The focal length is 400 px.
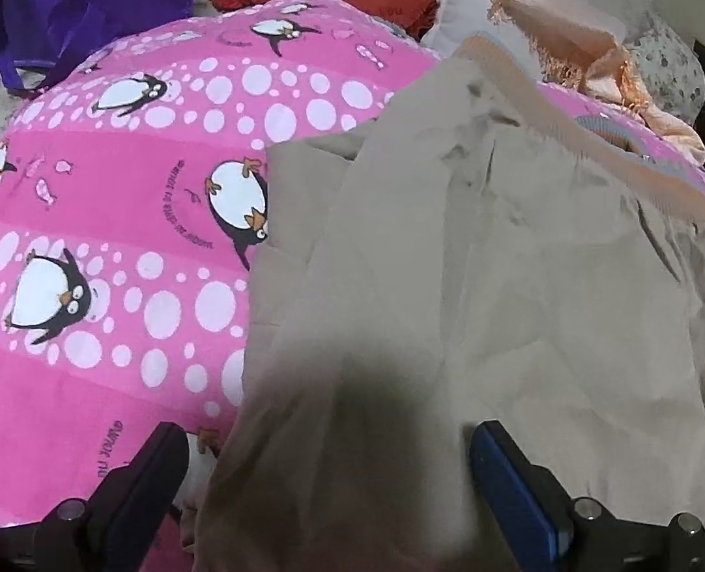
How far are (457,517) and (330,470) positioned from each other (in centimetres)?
3.7

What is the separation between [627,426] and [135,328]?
0.206m

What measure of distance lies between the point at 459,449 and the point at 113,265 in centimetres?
16.5

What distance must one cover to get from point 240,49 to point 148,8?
287mm

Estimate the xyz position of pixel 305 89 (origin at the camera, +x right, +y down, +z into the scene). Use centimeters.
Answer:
(-2.6, -11.4, 21.1)

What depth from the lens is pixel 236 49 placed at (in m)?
0.217

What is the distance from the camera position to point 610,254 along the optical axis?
0.168 meters

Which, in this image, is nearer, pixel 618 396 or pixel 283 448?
pixel 283 448

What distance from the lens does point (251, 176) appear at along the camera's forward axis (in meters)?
0.198

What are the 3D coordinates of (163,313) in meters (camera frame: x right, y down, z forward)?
(-0.083, 0.011, 0.162)

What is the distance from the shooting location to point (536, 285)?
0.502ft

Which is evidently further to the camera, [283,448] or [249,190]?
[249,190]

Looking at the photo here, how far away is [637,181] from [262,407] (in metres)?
0.242

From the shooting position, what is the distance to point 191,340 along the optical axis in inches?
6.32

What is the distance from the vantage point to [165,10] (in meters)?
0.378

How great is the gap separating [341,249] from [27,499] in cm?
16.3

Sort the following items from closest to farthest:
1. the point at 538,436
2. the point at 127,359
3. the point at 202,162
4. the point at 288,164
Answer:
the point at 538,436
the point at 127,359
the point at 288,164
the point at 202,162

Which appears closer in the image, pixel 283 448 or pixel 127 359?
pixel 283 448

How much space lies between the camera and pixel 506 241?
16.1cm

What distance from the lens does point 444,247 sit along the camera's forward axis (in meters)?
0.129

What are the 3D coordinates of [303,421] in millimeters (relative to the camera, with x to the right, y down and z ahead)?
(-13, 37, 105)

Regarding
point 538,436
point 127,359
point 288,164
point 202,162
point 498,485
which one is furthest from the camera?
point 202,162

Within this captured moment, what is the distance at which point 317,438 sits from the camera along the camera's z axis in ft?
0.337
